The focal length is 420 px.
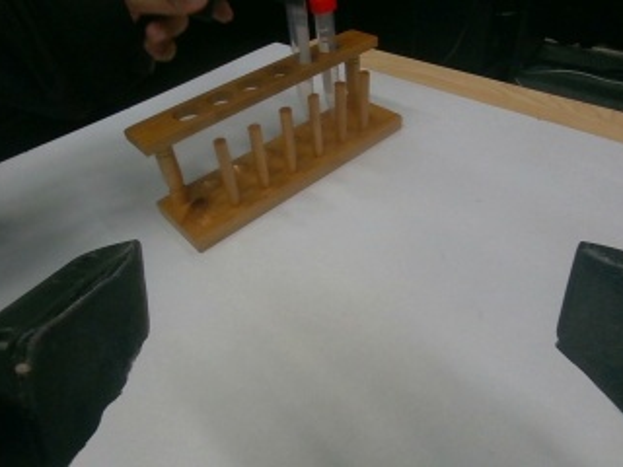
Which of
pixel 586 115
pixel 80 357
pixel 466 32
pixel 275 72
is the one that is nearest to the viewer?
pixel 80 357

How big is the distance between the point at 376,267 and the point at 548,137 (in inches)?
9.05

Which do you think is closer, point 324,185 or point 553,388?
point 553,388

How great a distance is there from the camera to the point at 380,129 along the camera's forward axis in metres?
0.406

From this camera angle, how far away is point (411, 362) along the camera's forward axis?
0.809 feet

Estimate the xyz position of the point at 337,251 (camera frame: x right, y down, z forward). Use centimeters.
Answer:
(1.9, 1.4, 31.6)

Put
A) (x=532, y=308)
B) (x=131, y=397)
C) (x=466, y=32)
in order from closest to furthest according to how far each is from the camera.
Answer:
1. (x=131, y=397)
2. (x=532, y=308)
3. (x=466, y=32)

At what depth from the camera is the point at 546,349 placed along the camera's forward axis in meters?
0.244

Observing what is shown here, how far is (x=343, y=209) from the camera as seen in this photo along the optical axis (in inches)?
13.79

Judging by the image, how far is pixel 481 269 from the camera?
291mm

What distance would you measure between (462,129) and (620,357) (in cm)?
37.9

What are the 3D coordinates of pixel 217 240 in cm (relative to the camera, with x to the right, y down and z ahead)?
(-7.4, 0.5, 33.1)

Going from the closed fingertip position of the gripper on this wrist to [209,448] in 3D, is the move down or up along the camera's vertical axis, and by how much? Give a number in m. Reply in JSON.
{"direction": "down", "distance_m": 0.106}

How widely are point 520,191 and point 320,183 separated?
0.166 m

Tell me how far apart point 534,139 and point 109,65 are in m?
0.367

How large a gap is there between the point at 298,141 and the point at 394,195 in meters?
0.106

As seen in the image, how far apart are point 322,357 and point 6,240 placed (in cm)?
29.6

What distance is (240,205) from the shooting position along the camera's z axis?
13.42 inches

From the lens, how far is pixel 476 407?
0.736ft

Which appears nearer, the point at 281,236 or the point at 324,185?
the point at 281,236

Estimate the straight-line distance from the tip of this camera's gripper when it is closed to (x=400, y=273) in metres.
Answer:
0.192

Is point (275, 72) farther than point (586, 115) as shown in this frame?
No

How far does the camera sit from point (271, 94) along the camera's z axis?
1.106 feet

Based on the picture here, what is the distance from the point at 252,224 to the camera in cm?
34.6

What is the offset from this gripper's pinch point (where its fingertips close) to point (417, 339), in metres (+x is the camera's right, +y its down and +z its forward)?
(0.056, 0.058, 0.144)

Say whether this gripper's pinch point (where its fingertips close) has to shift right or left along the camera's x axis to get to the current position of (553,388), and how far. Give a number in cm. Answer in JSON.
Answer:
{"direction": "right", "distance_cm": 12.3}

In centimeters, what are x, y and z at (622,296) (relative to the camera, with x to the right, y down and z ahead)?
(5.4, 1.1, 7.3)
